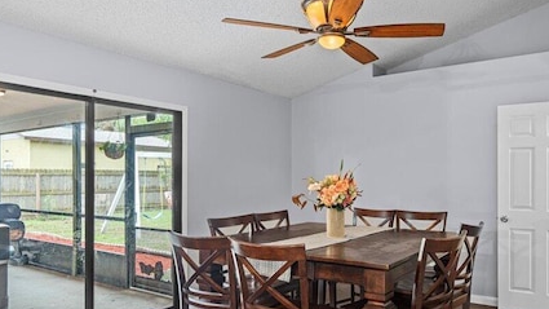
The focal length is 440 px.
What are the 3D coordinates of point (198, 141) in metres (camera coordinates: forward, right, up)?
(4.65, -0.77, 0.12)

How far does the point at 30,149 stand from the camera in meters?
3.56

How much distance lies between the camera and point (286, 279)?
218 centimetres

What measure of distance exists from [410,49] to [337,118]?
120 cm

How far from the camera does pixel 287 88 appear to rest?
5602 mm

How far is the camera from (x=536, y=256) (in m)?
3.93

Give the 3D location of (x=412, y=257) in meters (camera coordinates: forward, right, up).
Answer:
(2.31, 0.76, -0.57)

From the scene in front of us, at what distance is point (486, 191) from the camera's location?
441cm

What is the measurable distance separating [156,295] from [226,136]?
71.4 inches

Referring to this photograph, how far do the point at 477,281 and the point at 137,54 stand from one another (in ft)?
13.2

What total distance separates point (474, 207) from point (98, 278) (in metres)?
3.71

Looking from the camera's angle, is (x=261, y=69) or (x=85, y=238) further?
(x=261, y=69)

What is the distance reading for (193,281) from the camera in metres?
2.38

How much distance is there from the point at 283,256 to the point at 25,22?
256cm

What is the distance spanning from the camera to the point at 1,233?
9.61 ft

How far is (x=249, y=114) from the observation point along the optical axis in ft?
17.5

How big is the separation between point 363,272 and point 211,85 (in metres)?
3.20

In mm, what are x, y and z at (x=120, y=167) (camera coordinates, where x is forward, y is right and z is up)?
(4149, -1372, -126)

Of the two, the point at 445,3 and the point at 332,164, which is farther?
the point at 332,164

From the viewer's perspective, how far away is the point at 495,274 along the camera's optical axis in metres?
4.30

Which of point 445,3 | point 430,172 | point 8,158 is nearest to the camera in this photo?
point 8,158

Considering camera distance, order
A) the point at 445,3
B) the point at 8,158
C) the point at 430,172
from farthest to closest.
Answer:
the point at 430,172
the point at 445,3
the point at 8,158
